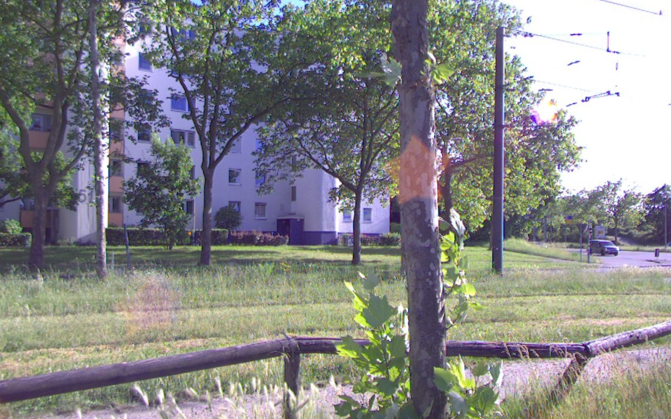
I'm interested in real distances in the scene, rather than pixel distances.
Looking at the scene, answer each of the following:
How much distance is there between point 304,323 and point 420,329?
66.5 inches

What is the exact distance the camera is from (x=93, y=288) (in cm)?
1076

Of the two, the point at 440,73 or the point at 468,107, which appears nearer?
the point at 440,73

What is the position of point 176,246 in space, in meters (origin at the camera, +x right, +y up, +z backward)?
(-9.60, -2.15, -34.08)

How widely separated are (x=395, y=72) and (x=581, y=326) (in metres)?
6.58

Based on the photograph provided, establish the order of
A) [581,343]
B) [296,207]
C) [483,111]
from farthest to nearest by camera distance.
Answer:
1. [296,207]
2. [483,111]
3. [581,343]

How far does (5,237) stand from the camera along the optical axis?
34.4m

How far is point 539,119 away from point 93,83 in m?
24.1

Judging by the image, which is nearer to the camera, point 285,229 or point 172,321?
point 172,321

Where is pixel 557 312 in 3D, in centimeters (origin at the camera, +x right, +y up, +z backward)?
(404, -182, -1058)

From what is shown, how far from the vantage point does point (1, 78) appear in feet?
66.2

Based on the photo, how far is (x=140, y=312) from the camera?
931 cm

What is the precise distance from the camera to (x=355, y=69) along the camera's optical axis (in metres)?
2.64

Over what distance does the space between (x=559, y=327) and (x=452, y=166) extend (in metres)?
28.8

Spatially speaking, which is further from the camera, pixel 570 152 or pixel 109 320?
pixel 570 152

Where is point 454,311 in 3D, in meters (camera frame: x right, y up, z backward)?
(2.09, -1.72, -10.07)

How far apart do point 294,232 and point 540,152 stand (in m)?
23.3

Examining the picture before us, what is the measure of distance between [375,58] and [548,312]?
9074 mm

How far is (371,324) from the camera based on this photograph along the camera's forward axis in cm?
871

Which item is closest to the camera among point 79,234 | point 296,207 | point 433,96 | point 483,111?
point 433,96

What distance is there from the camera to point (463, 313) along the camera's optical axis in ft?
32.1

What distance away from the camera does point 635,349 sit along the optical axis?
7.36 m

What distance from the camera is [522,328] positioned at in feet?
27.1
